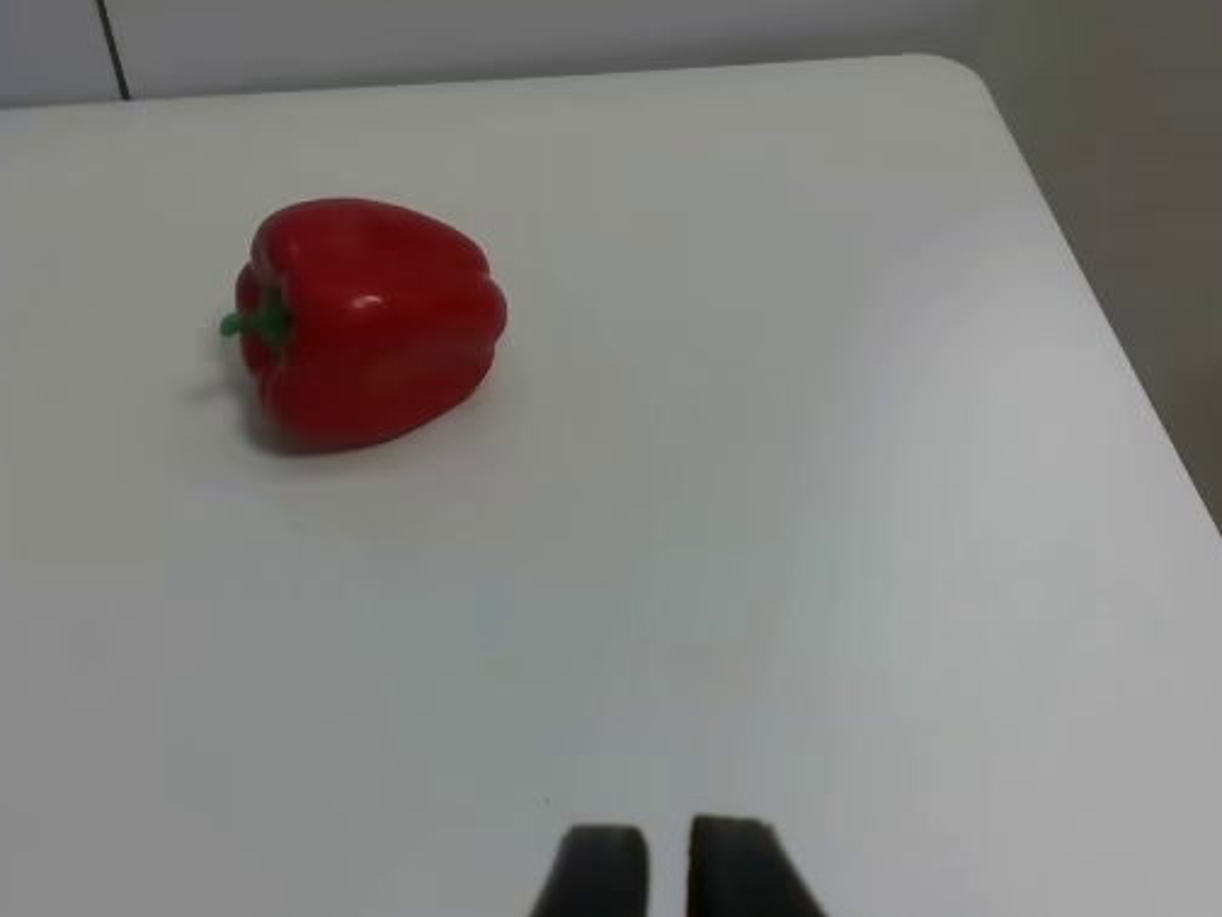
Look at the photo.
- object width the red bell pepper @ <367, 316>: 9.0 centimeters.
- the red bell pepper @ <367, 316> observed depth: 48.3 centimeters.
